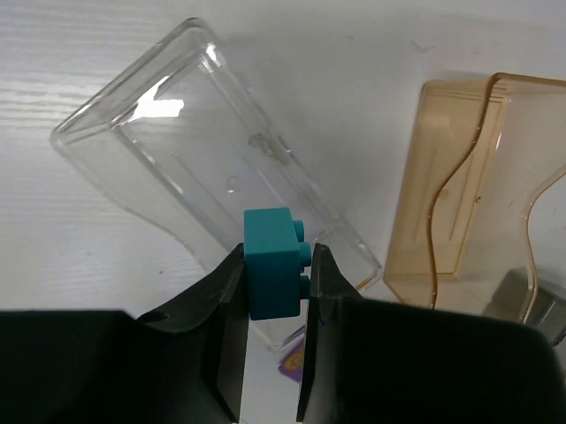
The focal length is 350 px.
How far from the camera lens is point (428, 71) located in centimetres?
22.7

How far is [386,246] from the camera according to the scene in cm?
26.8

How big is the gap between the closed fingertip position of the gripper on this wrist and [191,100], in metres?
0.111

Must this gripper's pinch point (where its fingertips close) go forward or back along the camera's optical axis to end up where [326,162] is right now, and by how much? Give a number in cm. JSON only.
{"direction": "forward", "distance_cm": 8.5}

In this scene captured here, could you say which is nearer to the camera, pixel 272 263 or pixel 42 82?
pixel 272 263

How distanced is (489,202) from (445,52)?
0.402 ft

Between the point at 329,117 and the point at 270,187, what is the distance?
0.060 metres

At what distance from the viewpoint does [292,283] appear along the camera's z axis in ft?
0.423

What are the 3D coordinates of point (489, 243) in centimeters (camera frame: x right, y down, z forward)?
(17.2, 2.3, 28.8)

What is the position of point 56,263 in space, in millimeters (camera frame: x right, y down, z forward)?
(-145, 31, 220)

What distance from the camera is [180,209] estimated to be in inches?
8.85

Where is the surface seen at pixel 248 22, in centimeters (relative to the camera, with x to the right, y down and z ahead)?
(-1.9, -11.0, 19.6)

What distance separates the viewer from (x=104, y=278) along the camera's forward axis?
23.0 centimetres

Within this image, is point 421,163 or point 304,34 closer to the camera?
point 304,34

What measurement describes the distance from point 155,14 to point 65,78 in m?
0.060

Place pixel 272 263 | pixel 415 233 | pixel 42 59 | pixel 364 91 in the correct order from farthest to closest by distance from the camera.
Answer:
pixel 415 233 > pixel 364 91 > pixel 42 59 > pixel 272 263

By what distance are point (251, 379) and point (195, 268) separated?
0.113 m

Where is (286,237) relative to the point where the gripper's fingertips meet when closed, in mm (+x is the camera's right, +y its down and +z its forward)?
(7, -8, -20)

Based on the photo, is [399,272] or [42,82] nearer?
[42,82]

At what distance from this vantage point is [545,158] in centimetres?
27.0

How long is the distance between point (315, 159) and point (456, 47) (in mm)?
118

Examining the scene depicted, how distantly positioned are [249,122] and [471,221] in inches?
7.57

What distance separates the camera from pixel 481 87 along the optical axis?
23.0cm

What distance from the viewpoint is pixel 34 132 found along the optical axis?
19.3cm

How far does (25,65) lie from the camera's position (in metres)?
0.181

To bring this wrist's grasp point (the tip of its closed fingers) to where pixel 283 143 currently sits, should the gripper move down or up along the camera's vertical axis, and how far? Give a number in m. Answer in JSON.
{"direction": "up", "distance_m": 0.063}

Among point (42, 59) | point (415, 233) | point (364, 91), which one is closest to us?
point (42, 59)
